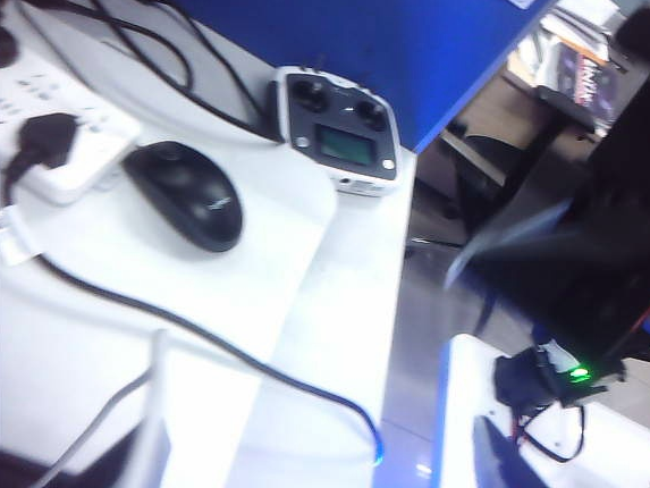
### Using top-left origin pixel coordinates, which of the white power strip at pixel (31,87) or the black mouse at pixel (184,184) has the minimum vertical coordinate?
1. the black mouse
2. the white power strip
2

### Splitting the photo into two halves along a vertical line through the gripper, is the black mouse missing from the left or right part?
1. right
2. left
1

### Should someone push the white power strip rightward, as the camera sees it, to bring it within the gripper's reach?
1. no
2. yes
2

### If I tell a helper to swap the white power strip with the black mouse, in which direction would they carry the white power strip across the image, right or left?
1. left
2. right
2

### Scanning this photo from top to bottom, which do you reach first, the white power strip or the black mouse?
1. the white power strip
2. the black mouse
1

